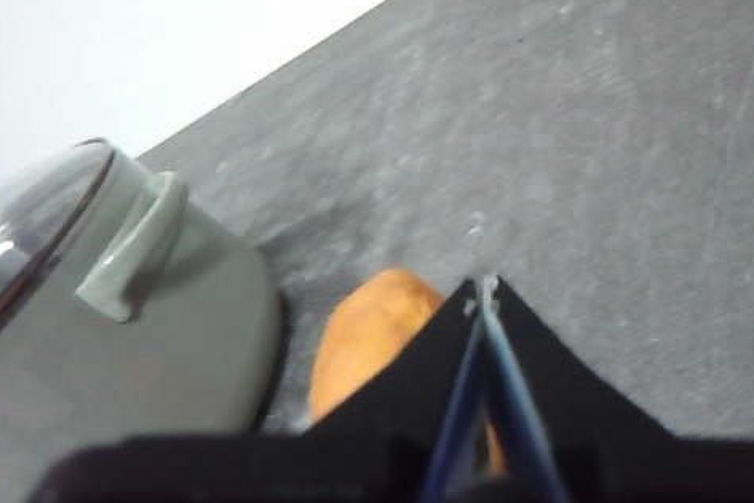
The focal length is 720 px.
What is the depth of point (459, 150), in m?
0.457
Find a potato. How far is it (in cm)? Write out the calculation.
Location: (368, 342)
Edge pixels: (310, 388), (419, 280)
Size in pixels = √((419 − 310)² + (388 − 280)²) = 153 px
Physical size ≈ 5.9 cm
Distance from the camera = focal length × physical size ÷ size in pixels = 720 × 5.9 ÷ 153 = 27.8 cm
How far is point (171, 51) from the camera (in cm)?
90.5
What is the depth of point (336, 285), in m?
0.429
